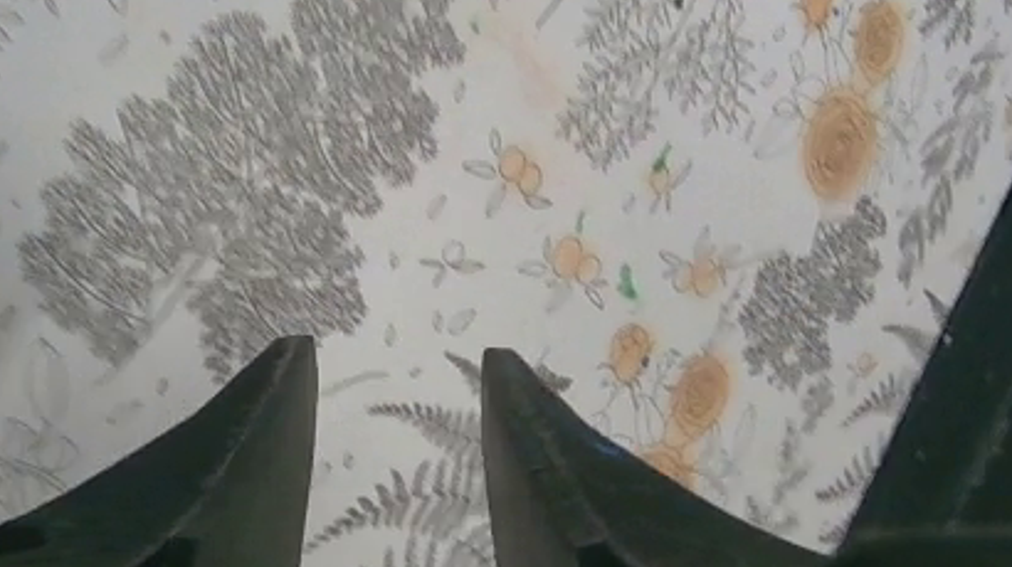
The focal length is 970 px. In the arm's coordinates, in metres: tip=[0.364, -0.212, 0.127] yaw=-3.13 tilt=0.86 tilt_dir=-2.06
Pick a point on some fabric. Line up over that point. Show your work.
Fabric: pixel (129, 16)
Where the gripper would land: (192, 264)
Offset right in the image ≈ -0.014 m
Offset up in the image ≈ 0.059 m
Image right, in the arm's axes = (cos(yaw), sin(yaw)) = (cos(-3.13), sin(-3.13)) = (-1.000, -0.012)
Image up, in the arm's axes = (-sin(yaw), cos(yaw)) = (0.012, -1.000)
Move = offset right * image right + offset up * image up = -0.014 * (-1.000, -0.012) + 0.059 * (0.012, -1.000) = (0.015, -0.059) m
Goal = tip + move = (0.364, -0.212) + (0.015, -0.059) = (0.379, -0.271) m
Distance to move = sqrt(0.015^2 + (-0.059)^2) = 0.061 m
Lined up before the move (within 0.02 m)? 0.061 >= 0.02, so no
